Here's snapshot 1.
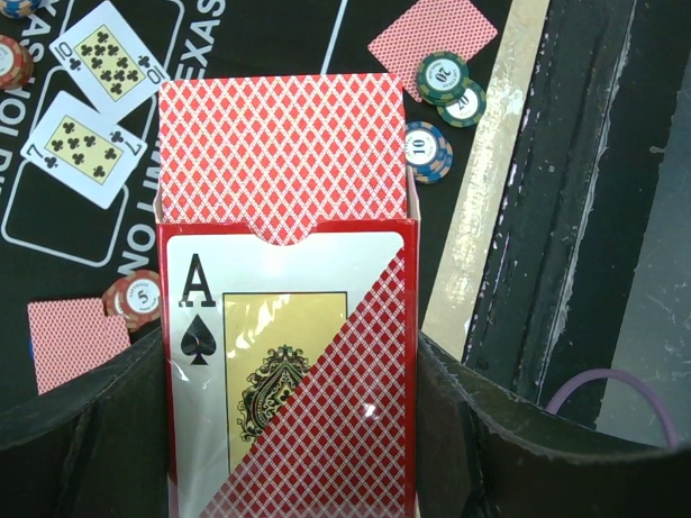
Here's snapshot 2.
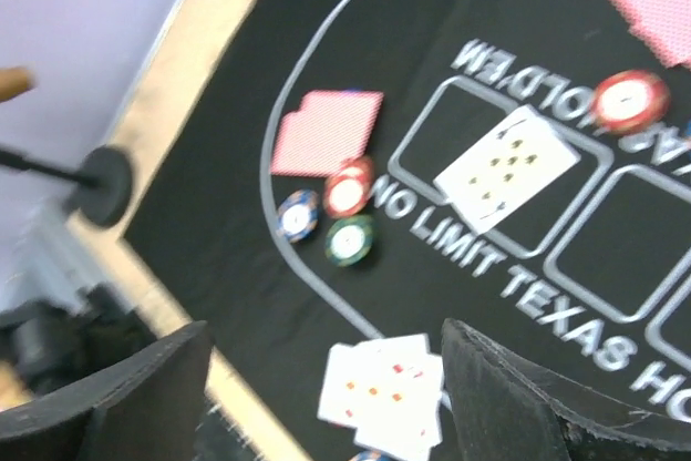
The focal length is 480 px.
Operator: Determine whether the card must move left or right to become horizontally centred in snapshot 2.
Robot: left
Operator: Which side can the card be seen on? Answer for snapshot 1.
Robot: left
